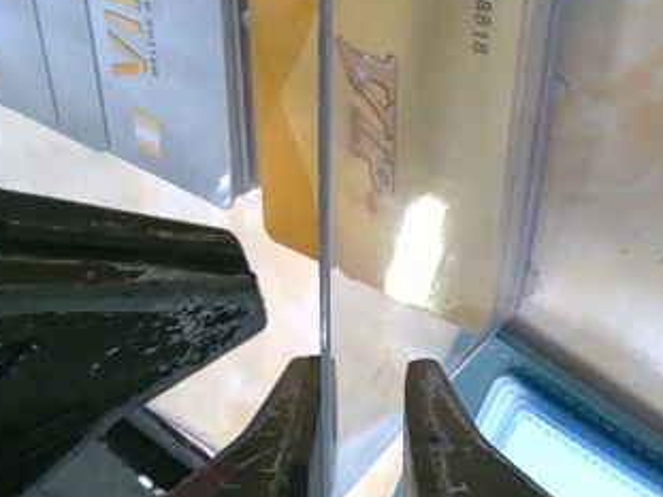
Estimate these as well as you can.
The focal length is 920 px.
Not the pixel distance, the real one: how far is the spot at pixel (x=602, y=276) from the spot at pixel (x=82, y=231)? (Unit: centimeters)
9.3 cm
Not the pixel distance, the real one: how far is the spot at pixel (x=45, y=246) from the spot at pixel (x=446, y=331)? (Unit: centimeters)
8.8 cm
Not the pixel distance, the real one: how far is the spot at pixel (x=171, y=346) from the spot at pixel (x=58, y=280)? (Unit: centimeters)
2.3 cm
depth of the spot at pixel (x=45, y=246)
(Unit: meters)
0.122 m
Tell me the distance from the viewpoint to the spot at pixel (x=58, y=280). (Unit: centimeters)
11.6 cm
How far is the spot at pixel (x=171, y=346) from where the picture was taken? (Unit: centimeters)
13.4 cm
